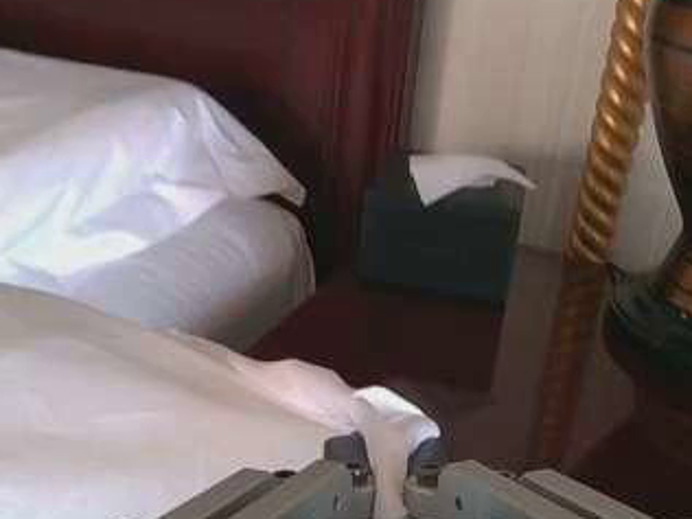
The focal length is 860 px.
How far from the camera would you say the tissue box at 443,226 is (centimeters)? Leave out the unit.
76.7

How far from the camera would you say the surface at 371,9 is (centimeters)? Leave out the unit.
86.2

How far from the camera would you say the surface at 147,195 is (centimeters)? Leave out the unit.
76.5

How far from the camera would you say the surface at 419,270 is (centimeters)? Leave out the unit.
78.6

